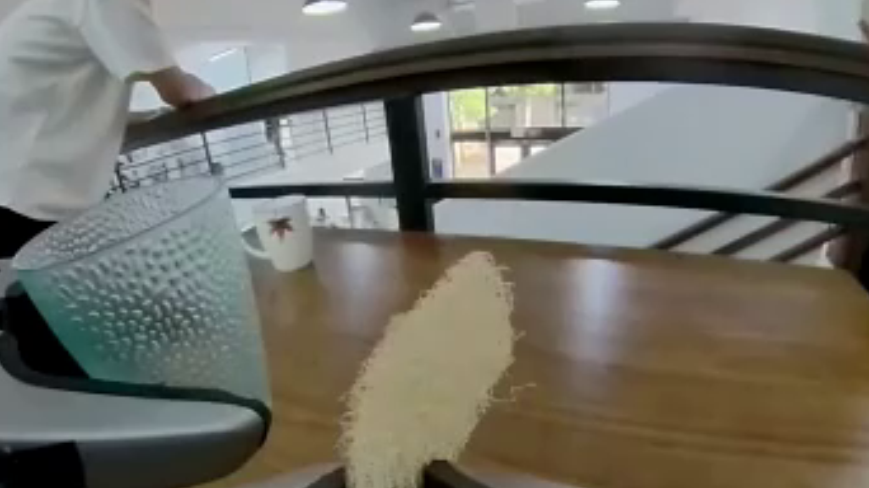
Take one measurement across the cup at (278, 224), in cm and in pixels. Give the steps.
Physical span: about 9.7 cm
Edges: (278, 199), (278, 268)
Apparent span = 268 - 199 = 69 px
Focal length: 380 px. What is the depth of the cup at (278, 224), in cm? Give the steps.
Depth = focal length * physical span / apparent span = 380 * 9.7 / 69 = 53.4 cm
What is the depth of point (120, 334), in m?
0.094
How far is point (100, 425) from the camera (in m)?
0.078
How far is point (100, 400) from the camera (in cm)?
8.3
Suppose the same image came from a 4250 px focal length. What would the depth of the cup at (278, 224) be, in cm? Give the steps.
Depth = focal length * physical span / apparent span = 4250 * 9.7 / 69 = 597.5 cm
